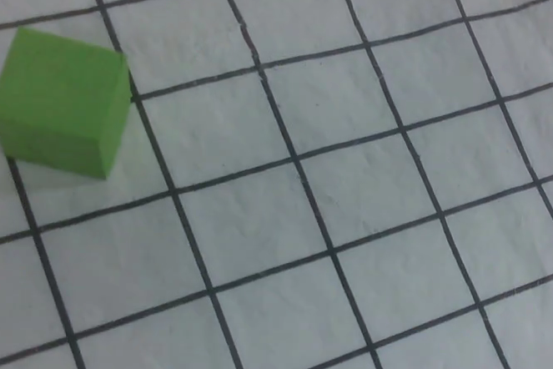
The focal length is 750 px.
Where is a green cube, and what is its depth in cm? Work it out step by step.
Pixel: (60, 99)
Opposite edges: (44, 164), (75, 40)
Apparent size = √((75 - 44)² + (164 - 40)²) = 128 px
True size ≈ 4.4 cm
Distance from the camera = focal length · true size / apparent size = 750 · 4.4 / 128 = 25.8 cm
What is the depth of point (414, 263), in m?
0.292
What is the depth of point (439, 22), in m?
0.327
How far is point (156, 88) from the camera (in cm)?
28.5
